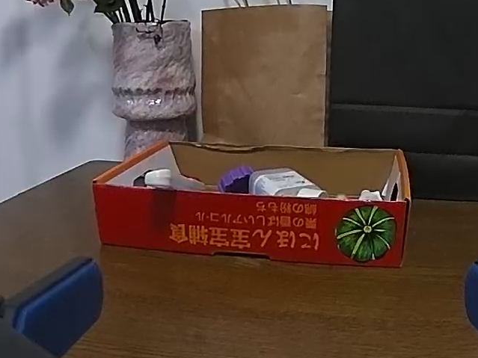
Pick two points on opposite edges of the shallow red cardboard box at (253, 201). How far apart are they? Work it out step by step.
Physical size ~ 32.2 cm
Edges: (93, 193), (410, 210)
Size in the image = sqrt((410 - 93)**2 + (210 - 193)**2) = 317 px
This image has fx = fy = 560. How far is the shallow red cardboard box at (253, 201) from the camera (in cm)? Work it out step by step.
Depth = focal length * physical size / size in the image = 560 * 32.2 / 317 = 56.9 cm
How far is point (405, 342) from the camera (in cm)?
39.2
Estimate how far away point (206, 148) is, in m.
0.767
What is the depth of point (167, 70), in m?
0.801
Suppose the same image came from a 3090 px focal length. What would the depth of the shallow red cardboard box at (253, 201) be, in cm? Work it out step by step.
Depth = focal length * physical size / size in the image = 3090 * 32.2 / 317 = 313.9 cm
